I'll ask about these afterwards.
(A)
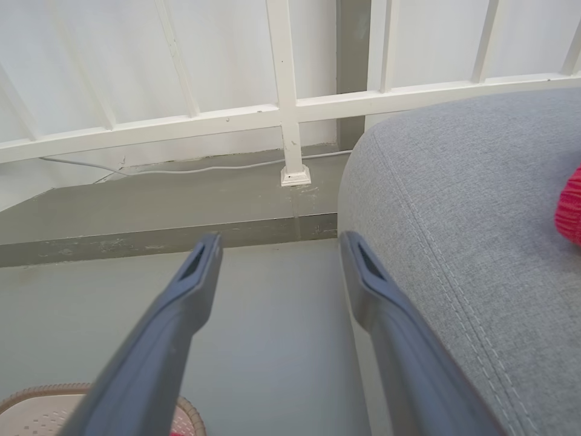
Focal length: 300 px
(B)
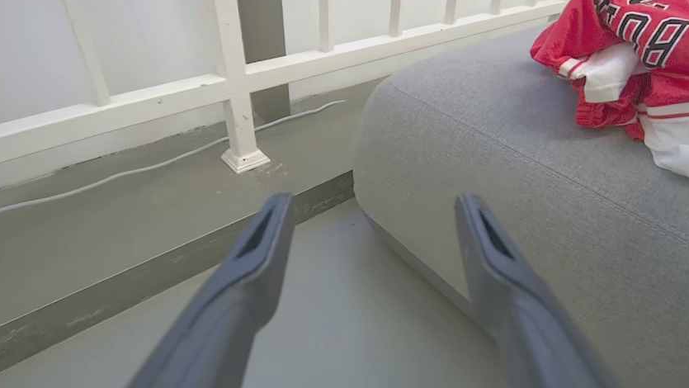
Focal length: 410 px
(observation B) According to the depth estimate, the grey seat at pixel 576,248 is 37 centimeters from the camera.
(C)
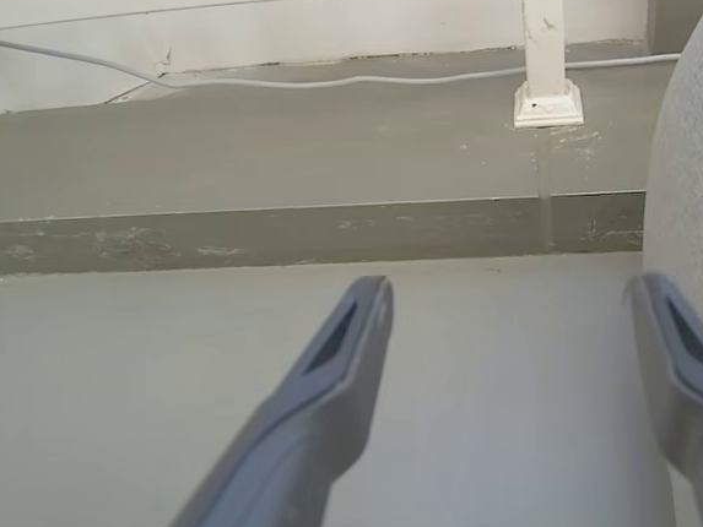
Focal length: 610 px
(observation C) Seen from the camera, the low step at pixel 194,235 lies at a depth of 64 centimeters.
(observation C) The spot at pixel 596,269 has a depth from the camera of 52 centimeters.
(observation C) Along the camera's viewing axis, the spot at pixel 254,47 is 89 centimeters out.
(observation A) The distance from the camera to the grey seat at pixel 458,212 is 21 centimeters.
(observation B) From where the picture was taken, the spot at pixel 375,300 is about 64 centimeters away.
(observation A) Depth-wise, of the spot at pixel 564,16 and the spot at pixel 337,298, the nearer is the spot at pixel 337,298.
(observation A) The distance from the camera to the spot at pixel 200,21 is 71 centimeters.
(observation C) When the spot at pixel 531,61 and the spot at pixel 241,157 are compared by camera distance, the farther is the spot at pixel 241,157.
